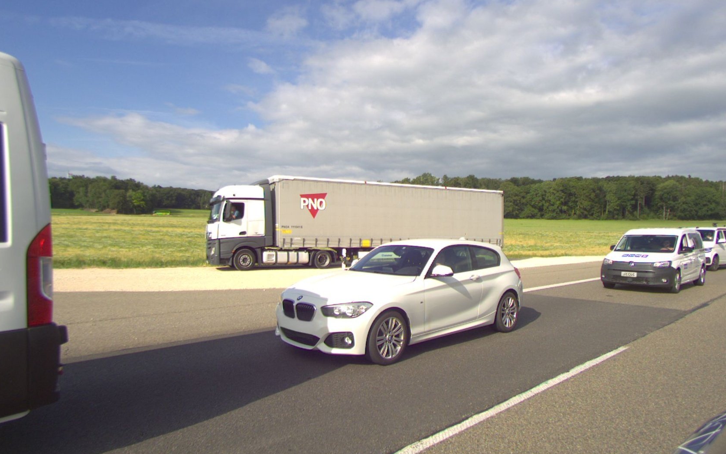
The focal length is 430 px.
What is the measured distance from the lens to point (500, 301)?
6588 mm

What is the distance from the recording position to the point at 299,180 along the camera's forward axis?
19.6 meters

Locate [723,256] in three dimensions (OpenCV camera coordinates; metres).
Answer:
(16.22, 1.26, 20.04)

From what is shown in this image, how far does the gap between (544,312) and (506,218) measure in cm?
1779

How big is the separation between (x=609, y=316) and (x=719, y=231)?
16891 mm

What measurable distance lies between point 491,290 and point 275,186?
46.9 feet

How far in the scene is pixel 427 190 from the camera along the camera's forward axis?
22.9 m

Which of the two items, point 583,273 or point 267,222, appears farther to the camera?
point 267,222

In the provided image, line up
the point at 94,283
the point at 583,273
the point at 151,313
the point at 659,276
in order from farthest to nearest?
the point at 583,273, the point at 94,283, the point at 659,276, the point at 151,313

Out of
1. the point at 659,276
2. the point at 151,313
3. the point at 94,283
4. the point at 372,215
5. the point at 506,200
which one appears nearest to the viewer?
the point at 151,313

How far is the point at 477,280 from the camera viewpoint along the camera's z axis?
6211 millimetres

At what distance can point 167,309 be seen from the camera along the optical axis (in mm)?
8305

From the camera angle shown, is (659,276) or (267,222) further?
(267,222)

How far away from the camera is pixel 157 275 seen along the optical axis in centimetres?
1545

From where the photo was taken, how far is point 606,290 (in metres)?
11.9

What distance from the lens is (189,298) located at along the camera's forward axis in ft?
31.8

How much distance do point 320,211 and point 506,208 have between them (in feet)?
38.2

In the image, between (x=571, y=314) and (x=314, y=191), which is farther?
(x=314, y=191)

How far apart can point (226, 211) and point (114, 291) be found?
7.68 m

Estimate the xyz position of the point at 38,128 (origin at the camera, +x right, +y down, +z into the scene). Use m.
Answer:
(-1.96, -0.58, 2.53)

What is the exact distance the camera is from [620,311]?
863 cm

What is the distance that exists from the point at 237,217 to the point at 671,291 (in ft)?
50.3

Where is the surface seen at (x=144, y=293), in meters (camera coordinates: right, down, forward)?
(-5.50, 1.61, 10.55)
